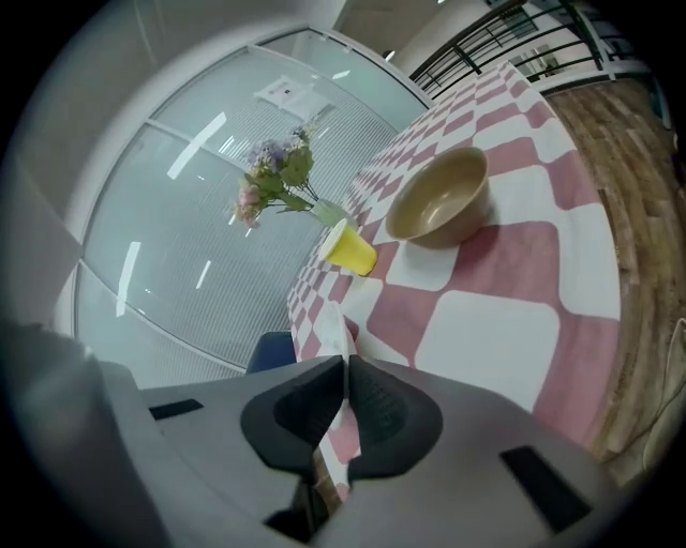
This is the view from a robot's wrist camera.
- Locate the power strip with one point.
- I can't answer that: there isn't a power strip in the photo.
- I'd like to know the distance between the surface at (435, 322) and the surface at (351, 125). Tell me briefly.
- Just about 153.9 centimeters.
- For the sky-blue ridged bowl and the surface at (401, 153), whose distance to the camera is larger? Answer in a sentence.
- No sky-blue ridged bowl in view, so I can't say.
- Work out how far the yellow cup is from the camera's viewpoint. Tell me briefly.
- About 23.6 centimeters from the camera.
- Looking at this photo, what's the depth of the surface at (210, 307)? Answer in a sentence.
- It's roughly 80.7 centimeters from the lens.
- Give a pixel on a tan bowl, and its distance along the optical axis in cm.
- (440, 197), 17.4 centimeters
